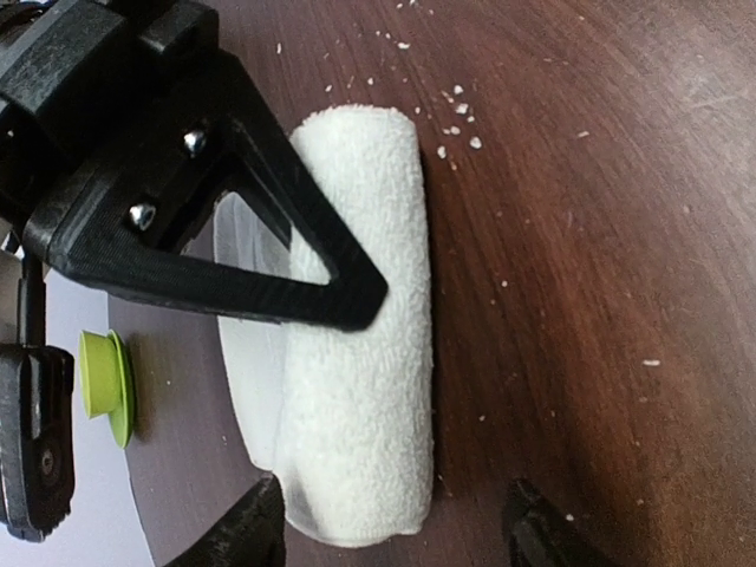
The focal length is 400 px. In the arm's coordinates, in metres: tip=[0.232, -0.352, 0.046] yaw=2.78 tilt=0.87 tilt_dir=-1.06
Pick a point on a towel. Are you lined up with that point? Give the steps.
Towel: pixel (347, 445)
Spot straight below the gripper: (421, 488)
Error right in the picture ≈ -0.013 m
Error up in the picture ≈ 0.013 m
Picture right, in the arm's axes = (cos(yaw), sin(yaw)) = (cos(2.78), sin(2.78)) = (-0.935, 0.354)
Picture up, in the arm's axes = (-sin(yaw), cos(yaw)) = (-0.354, -0.935)
Move = error right × picture right + error up × picture up = -0.013 × (-0.935, 0.354) + 0.013 × (-0.354, -0.935) = (0.008, -0.017) m
Target = tip + move = (0.232, -0.352) + (0.008, -0.017) = (0.240, -0.369) m
Length of the move = √(0.008² + (-0.017)²) = 0.019 m
Lined up (within 0.02 m)? 0.019 < 0.02, so yes
